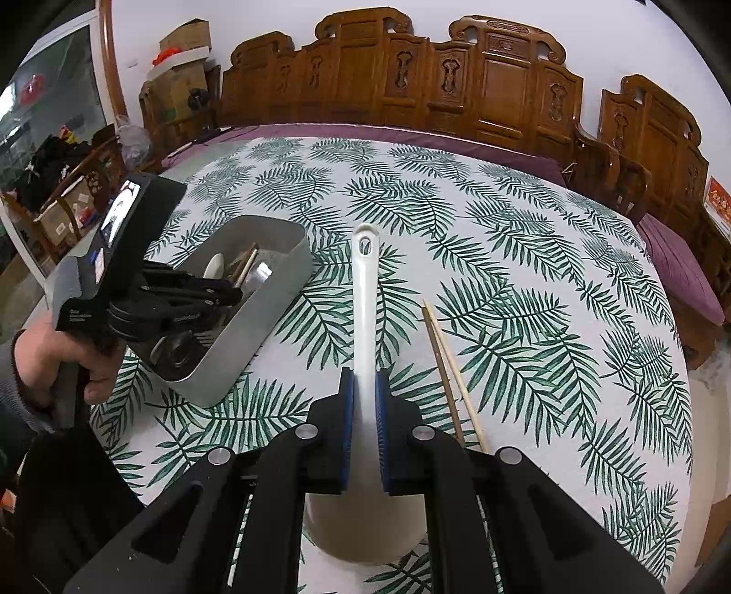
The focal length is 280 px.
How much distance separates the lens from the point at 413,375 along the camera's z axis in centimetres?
23.4

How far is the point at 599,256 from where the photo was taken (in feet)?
1.101

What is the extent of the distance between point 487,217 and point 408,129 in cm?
96.6

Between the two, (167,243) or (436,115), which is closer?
(167,243)

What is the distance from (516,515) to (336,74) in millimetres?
1620

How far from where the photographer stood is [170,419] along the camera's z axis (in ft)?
0.675

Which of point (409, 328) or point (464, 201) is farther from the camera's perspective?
point (464, 201)

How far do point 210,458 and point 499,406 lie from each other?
219mm

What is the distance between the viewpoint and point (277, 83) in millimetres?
1200

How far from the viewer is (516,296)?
28.6 cm

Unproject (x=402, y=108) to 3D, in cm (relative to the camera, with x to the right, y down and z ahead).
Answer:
(18.0, -92.3, 105.8)

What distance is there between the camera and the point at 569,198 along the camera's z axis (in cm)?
45.7

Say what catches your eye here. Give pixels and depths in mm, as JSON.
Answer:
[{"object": "tray", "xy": [273, 292], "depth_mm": 254}, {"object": "green-leaf cloth", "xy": [525, 273], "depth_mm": 309}, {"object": "white ladle", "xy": [365, 292], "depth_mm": 145}]

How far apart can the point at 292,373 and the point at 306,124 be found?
1.451 metres

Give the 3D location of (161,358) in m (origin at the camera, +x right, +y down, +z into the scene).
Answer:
(-0.218, 0.054, 0.244)

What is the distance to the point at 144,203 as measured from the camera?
120 mm

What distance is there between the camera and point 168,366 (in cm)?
24.0

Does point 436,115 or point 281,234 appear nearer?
point 281,234
